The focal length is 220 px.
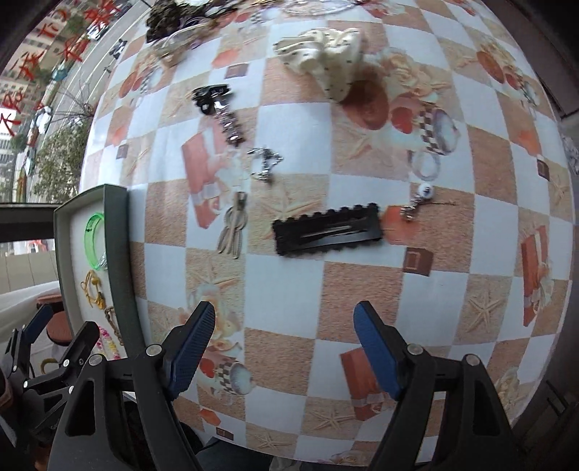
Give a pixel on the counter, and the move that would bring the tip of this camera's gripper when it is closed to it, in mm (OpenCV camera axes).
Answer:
(290, 290), offset (4, -2, 49)

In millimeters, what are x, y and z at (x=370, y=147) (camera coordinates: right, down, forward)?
(68, -79, 153)

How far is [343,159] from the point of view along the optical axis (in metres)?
0.16

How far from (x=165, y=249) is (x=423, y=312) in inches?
9.75

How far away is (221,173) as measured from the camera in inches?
7.33

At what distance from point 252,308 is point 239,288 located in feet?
0.07

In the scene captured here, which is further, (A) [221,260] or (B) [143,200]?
(B) [143,200]

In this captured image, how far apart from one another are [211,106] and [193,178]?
76 mm

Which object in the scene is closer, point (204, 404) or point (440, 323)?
point (440, 323)

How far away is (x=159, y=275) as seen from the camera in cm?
21.2

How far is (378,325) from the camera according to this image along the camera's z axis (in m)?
0.09

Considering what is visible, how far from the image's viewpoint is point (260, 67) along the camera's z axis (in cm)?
17.0

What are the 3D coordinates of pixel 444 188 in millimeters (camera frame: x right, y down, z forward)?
(129, -48, 140)

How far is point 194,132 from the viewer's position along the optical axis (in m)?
0.19

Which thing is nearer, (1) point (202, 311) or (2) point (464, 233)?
(1) point (202, 311)

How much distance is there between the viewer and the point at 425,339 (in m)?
0.15

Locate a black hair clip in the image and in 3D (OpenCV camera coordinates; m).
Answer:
[328,231], at (0.033, -0.012, 0.163)

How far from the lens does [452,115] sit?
129 mm

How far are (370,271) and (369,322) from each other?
7.9 centimetres
